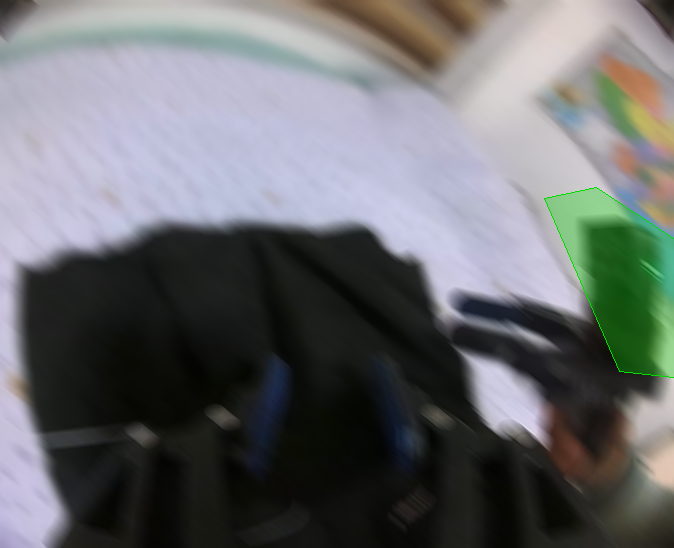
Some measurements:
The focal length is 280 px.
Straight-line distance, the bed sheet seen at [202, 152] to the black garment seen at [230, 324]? About 29.6 centimeters
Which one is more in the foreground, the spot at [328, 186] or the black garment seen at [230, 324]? The black garment seen at [230, 324]
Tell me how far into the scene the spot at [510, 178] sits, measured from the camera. About 82.8 centimeters
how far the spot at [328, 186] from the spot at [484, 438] About 46.6 centimeters
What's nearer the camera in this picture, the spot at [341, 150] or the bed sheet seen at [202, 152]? The bed sheet seen at [202, 152]
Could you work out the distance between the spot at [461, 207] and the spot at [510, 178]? About 41.7 centimeters
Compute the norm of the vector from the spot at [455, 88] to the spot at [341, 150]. About 59.0 centimeters
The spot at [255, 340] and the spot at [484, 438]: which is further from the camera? The spot at [255, 340]
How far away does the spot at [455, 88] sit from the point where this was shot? About 74.7 centimeters
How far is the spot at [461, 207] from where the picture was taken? About 62.9 centimeters
